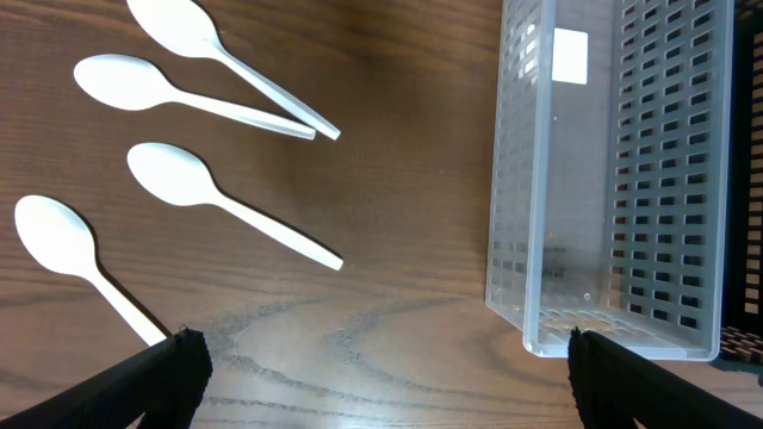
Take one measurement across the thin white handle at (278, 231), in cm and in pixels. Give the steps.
True size ≈ 9.9 cm
Edge pixels: (219, 199), (340, 265)
Apparent size = √((340 − 219)² + (265 − 199)²) = 138 px
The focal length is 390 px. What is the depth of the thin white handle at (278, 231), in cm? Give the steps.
Depth = focal length × true size / apparent size = 390 × 9.9 / 138 = 28.0 cm
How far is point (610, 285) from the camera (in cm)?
31.7
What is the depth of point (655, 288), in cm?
27.4
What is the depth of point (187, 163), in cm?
27.3
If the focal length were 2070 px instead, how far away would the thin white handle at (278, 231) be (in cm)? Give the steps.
Depth = focal length × true size / apparent size = 2070 × 9.9 / 138 = 148.5 cm
